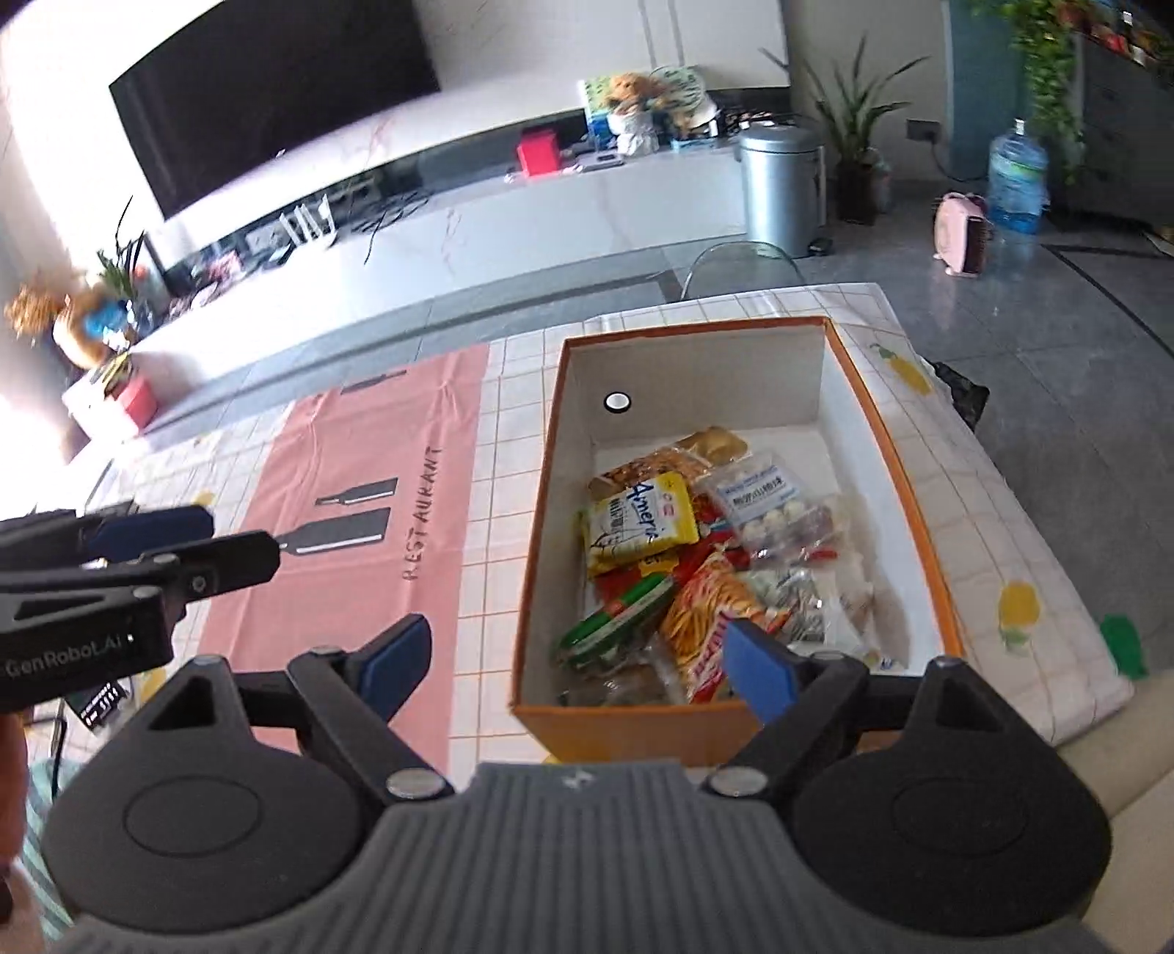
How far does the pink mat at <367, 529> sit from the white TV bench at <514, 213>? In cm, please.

147.1 centimeters.

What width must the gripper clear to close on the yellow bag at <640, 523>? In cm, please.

8.2 centimeters.

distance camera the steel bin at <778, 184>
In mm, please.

1390 millimeters.

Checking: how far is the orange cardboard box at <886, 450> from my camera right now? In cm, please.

30.3 centimeters.

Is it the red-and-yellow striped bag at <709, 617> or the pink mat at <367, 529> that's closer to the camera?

The red-and-yellow striped bag.

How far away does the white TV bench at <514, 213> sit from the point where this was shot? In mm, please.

1628 millimeters.

